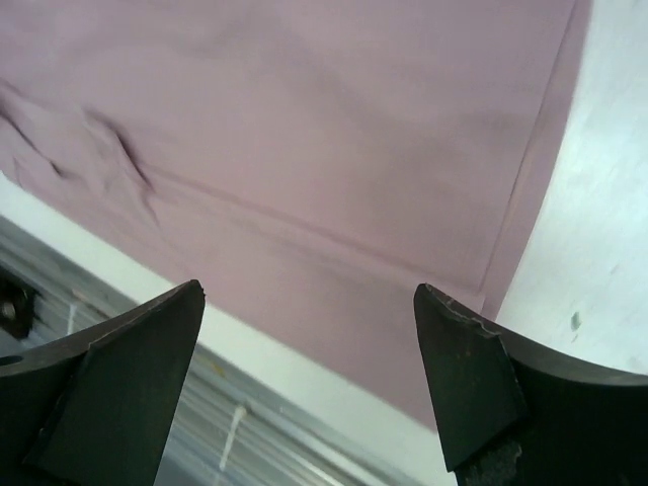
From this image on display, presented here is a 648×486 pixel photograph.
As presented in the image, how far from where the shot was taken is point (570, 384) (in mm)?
59

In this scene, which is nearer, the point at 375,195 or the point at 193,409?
the point at 375,195

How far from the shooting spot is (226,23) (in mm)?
285

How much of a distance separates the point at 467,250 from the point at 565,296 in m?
0.059

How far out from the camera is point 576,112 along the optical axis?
207mm

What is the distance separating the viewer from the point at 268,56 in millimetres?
275

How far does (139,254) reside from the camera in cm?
35.8

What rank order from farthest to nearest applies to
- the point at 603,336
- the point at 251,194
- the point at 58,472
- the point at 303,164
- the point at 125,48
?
the point at 125,48
the point at 251,194
the point at 303,164
the point at 603,336
the point at 58,472

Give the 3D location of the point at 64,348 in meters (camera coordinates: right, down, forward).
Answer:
(-0.055, 0.021, 0.083)

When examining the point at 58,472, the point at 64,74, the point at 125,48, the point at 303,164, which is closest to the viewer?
the point at 58,472

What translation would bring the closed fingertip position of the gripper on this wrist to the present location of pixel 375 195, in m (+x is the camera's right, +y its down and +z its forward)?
(0.039, -0.051, 0.109)

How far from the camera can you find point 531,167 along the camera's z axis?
0.721 feet

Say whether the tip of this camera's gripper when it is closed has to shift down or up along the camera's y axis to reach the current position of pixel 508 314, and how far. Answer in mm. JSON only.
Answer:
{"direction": "down", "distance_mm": 23}

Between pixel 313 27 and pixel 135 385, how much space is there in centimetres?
24.4

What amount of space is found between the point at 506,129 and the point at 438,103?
0.041m

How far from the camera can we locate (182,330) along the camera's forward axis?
0.425ft

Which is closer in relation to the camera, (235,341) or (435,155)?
(435,155)

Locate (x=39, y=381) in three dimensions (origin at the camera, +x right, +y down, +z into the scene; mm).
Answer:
(-47, 22, 65)

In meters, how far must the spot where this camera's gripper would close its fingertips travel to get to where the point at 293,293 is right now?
0.149

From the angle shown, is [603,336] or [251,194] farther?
[251,194]

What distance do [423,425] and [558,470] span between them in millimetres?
225

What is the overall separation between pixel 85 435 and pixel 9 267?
0.490 meters

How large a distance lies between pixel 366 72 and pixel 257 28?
0.088 m

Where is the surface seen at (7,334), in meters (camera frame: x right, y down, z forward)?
(-0.390, 0.105, 0.483)

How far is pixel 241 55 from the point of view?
283mm

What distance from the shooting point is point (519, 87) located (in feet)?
0.709

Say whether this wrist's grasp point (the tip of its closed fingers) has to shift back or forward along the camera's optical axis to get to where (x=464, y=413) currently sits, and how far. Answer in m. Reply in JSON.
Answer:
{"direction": "back", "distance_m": 0.051}
